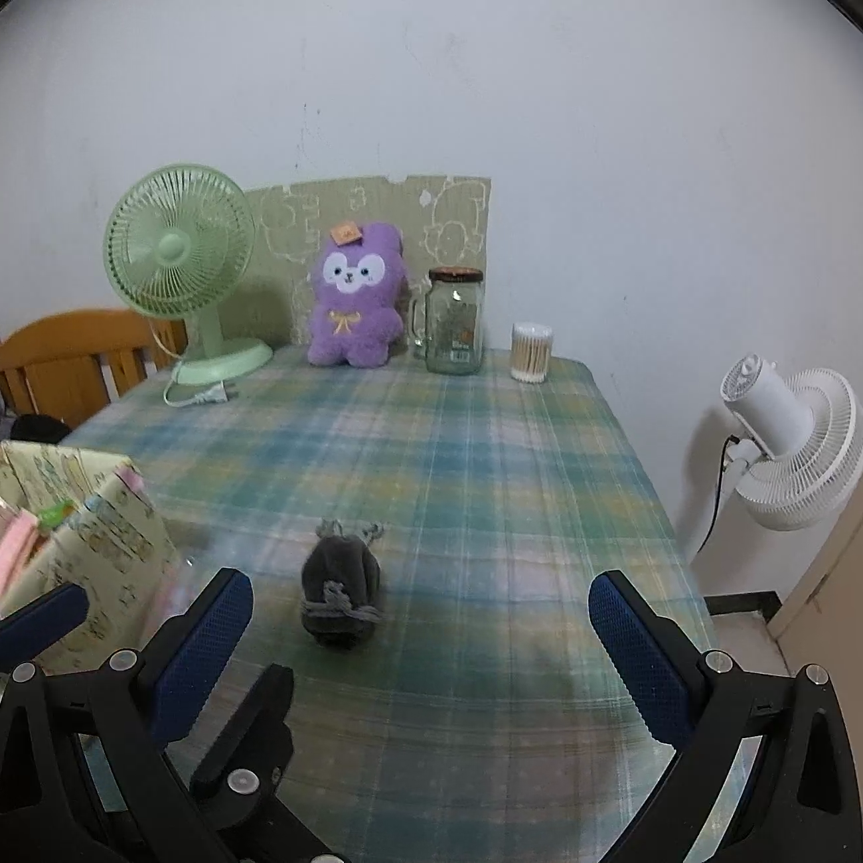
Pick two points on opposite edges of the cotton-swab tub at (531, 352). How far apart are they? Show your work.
Actual size ≈ 5.5 cm
Edges: (510, 351), (551, 355)
Apparent size = sqrt((551 - 510)^2 + (355 - 351)^2) = 41 px
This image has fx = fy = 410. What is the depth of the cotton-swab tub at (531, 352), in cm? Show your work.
Depth = focal length * actual size / apparent size = 410 * 5.5 / 41 = 55.0 cm
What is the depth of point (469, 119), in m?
0.449
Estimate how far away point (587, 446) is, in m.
0.397
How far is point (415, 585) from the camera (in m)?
0.253
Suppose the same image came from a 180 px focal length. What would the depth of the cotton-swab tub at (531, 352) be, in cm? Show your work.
Depth = focal length * actual size / apparent size = 180 * 5.5 / 41 = 24.1 cm
